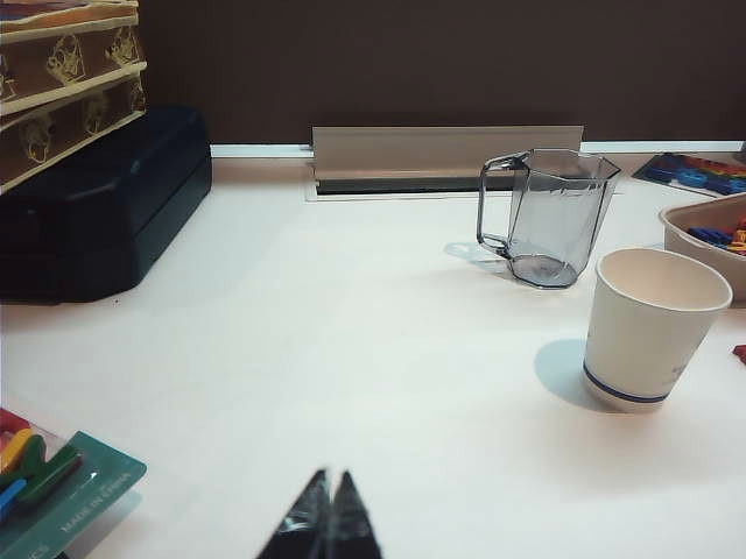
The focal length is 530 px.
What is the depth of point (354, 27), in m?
0.646
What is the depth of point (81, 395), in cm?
33.0
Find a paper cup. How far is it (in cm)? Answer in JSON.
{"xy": [652, 332], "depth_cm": 29.5}
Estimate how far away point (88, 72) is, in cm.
43.1
